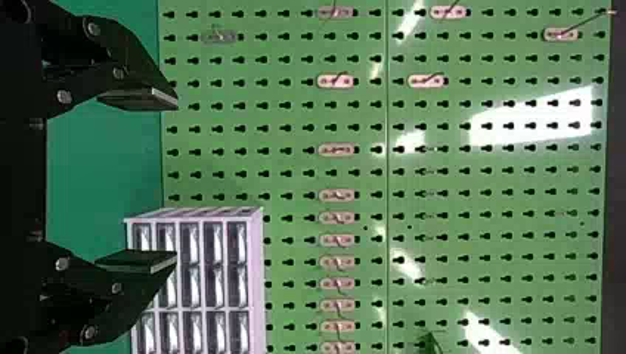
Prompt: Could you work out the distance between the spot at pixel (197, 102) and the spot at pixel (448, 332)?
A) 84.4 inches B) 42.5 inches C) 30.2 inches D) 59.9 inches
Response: C

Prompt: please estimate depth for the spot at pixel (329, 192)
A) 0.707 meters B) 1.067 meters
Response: A

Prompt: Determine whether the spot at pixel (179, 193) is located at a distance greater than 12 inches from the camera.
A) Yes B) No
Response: A

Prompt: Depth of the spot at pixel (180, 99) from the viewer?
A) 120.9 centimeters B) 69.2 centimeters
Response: B

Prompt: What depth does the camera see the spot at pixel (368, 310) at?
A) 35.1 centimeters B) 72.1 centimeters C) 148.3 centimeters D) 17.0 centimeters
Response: B

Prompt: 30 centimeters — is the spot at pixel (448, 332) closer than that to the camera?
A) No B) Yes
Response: A

